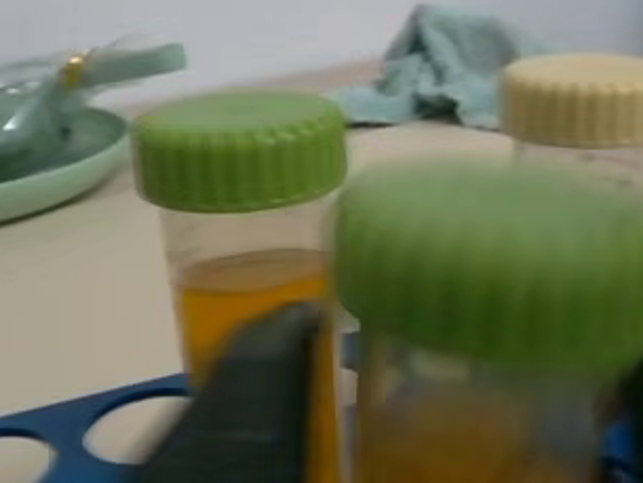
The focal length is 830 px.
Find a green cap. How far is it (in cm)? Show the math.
Location: (224, 150)
Opposite edges: (135, 152), (344, 152)
Size in the image = 344 - 135 = 209 px
Physical size ~ 3.2 cm
Depth = focal length * physical size / size in the image = 830 * 3.2 / 209 = 12.7 cm
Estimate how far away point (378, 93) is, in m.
0.631
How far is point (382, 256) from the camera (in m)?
0.077
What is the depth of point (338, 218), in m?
0.083
